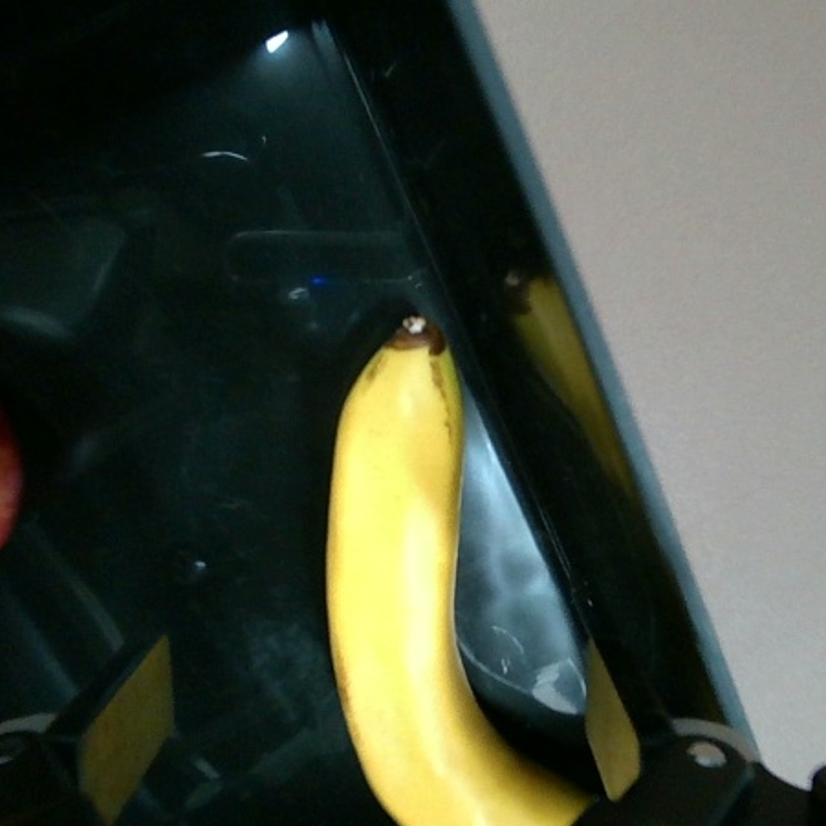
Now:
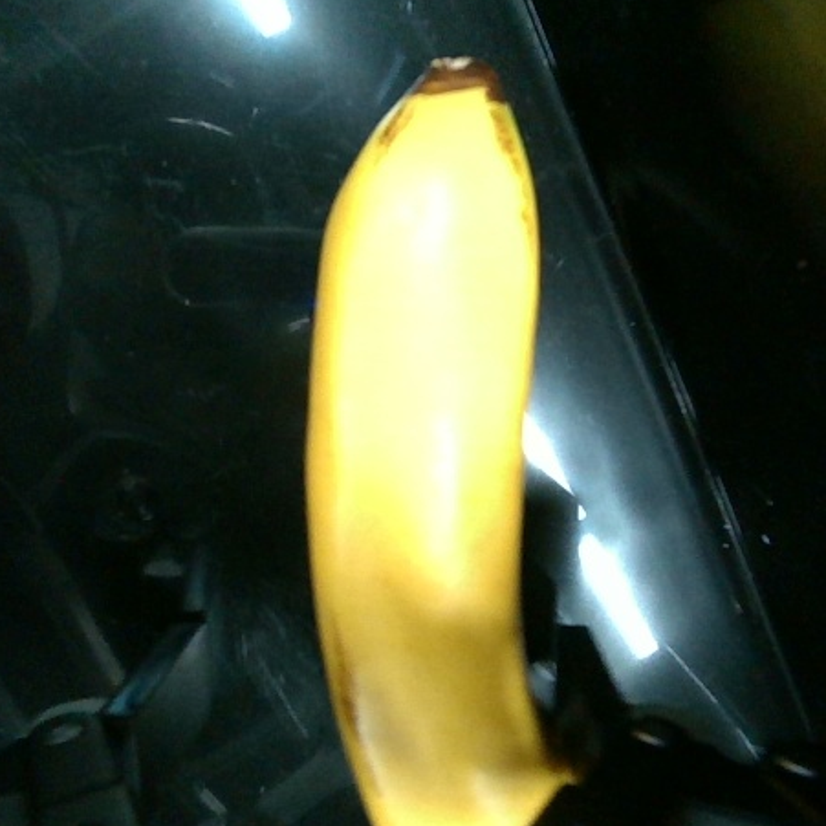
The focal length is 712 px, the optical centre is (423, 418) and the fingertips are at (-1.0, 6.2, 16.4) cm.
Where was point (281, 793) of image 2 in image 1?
[270, 761]
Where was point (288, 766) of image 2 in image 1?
[276, 740]
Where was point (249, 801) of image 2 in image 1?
[242, 767]
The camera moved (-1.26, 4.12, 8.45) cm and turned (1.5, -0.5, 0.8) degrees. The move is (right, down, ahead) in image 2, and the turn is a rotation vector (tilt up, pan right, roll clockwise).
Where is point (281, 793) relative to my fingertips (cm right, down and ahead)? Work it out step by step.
Match in image 1: (270, 761)
Lens distortion: small
Corrected for the turn = (270, 761) rotated by (-1.5, 0.5, -0.8) degrees = (280, 786)
Parallax in y = 786 − 793 = -7 px, too small to triangulate
Depth by eye ≈ 15.5 cm
Right of the camera = (x − centre x) × depth / focal length = (281 − 423) × 15.5 / 712 = -3.1 cm
Down from the camera = (y − centre y) × depth / focal length = (793 − 418) × 15.5 / 712 = 8.2 cm
Offset = (right, down, depth) − fingertips = (-3.1, 8.2, 15.5) − (-1.0, 6.2, 16.4) = (-2.1, 2.0, -0.9) cm
Between the fingers? no
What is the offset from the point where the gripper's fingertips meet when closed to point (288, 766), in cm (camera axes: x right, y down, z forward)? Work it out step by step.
Match in image 1: (276, 740)
Lens distortion: small, but the parallax is too slight for a reliable depth
Depth by eye ≈ 15.4 cm
Right of the camera = (x − centre x) × depth / focal length = (288 − 423) × 15.4 / 712 = -2.9 cm
Down from the camera = (y − centre y) × depth / focal length = (766 − 418) × 15.4 / 712 = 7.5 cm
Offset = (right, down, depth) − fingertips = (-2.9, 7.5, 15.4) − (-1.0, 6.2, 16.4) = (-1.9, 1.3, -1.0) cm
Between the fingers? maybe
